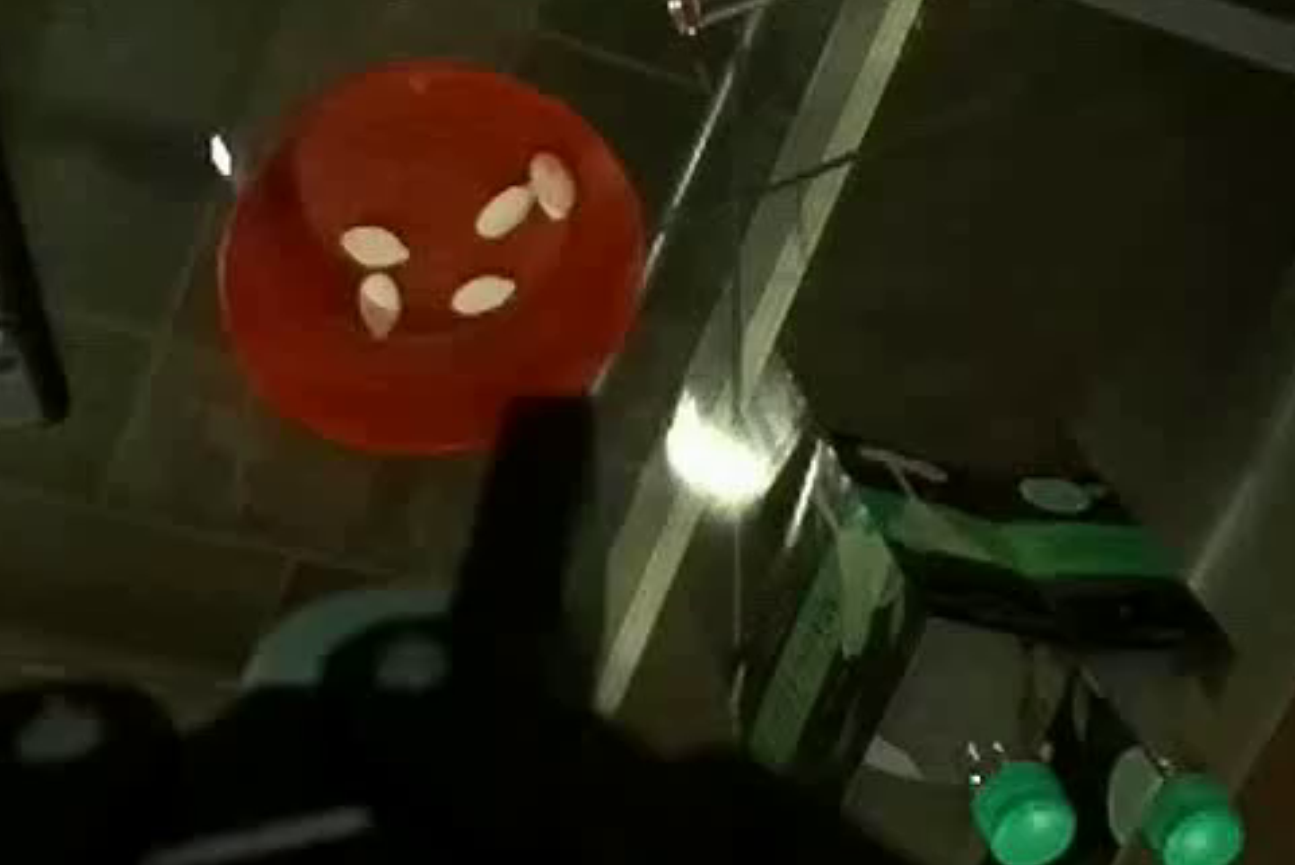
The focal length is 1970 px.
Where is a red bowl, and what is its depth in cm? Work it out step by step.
Position in the image: (413, 138)
Opposite edges: (219, 258), (642, 258)
Size in pixels = 642 - 219 = 423 px
True size: about 12.2 cm
Depth = focal length * true size / size in pixels = 1970 * 12.2 / 423 = 56.8 cm
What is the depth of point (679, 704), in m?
0.74
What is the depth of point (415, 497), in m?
0.67
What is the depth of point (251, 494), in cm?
64.8
